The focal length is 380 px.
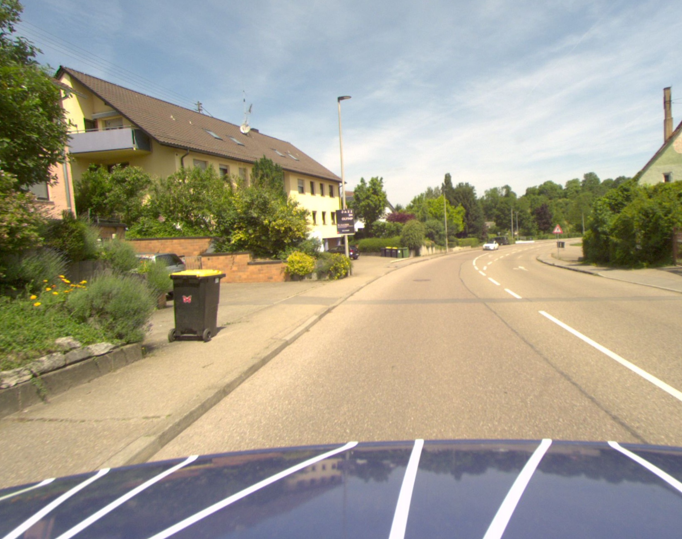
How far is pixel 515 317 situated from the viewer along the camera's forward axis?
305 inches

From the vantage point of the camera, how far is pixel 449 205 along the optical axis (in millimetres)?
54988

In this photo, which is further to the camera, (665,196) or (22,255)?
(665,196)

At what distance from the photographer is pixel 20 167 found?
7.01 m

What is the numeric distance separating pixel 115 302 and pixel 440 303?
744 cm

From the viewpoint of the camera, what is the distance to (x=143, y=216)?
20.6m

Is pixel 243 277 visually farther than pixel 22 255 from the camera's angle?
Yes

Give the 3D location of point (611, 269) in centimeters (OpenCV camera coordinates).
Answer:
(1378, 7, 1681)

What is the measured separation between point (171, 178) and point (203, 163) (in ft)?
20.0

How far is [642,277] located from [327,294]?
40.6 ft

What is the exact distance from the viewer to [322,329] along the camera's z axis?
802cm

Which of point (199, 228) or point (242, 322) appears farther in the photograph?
point (199, 228)

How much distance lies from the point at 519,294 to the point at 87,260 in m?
10.9

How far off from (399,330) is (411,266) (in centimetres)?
2010

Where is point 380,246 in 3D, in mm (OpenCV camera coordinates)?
(4536, -2478, 39586)

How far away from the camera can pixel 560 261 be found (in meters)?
26.8

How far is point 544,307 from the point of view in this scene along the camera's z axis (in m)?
8.65

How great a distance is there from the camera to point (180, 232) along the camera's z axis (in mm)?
20013

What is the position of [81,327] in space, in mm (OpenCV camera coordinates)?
(-2985, 676, 5325)

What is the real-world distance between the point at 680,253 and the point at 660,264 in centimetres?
104

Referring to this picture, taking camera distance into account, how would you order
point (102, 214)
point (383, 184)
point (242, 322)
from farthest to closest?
point (383, 184)
point (102, 214)
point (242, 322)

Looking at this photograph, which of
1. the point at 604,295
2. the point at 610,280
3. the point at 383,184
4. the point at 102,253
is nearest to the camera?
the point at 102,253

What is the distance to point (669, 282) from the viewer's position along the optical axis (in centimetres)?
1121
